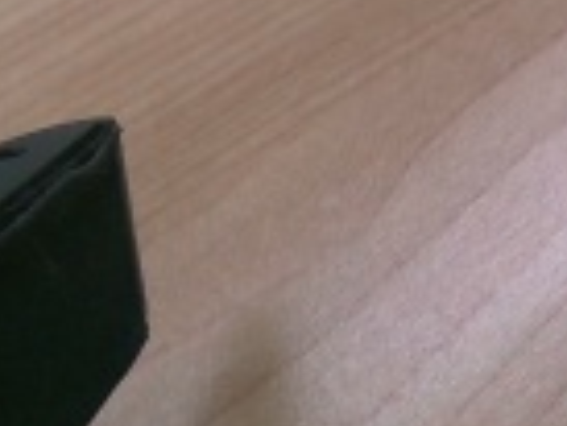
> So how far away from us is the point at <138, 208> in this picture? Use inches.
5.2 in
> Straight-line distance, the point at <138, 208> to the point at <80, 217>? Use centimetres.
5.0 cm
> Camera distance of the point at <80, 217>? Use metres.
0.083 m
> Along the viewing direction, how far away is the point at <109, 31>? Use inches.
5.8 in
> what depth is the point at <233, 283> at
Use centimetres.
12.5 cm
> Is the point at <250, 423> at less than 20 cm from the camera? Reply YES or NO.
YES
